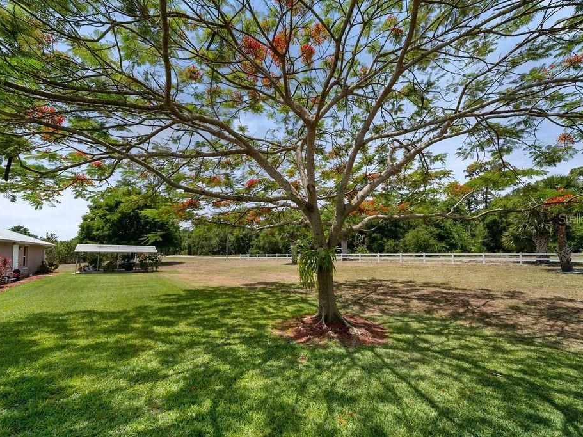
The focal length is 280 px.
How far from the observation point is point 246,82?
23.2 ft

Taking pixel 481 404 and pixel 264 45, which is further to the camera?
pixel 264 45

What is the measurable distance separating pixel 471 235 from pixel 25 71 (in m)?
44.5

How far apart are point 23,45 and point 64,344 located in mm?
5122

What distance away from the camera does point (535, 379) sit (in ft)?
12.2

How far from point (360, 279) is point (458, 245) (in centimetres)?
2616

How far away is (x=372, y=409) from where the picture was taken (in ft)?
10.1

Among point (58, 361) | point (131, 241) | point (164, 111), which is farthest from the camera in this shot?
point (131, 241)

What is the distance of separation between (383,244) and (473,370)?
34.1 m

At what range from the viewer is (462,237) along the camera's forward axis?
3579 cm

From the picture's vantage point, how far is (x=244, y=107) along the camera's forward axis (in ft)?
25.8

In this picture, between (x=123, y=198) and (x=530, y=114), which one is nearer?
(x=530, y=114)

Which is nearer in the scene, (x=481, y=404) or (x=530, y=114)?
(x=481, y=404)

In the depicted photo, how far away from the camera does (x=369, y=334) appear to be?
226 inches

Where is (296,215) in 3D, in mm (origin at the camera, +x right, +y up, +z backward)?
(234, 105, -12008)

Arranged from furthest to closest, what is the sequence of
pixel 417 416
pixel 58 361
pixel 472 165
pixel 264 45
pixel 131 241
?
pixel 131 241 → pixel 472 165 → pixel 264 45 → pixel 58 361 → pixel 417 416

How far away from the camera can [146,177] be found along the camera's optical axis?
852 centimetres

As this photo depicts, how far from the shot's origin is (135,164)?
8.26 meters

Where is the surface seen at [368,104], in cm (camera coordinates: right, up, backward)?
(229, 336, -813)

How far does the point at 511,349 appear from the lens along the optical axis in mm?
4797

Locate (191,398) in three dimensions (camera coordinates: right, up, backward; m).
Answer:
(-1.18, -2.12, -3.25)

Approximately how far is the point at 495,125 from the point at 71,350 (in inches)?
405

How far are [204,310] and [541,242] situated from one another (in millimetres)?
20385
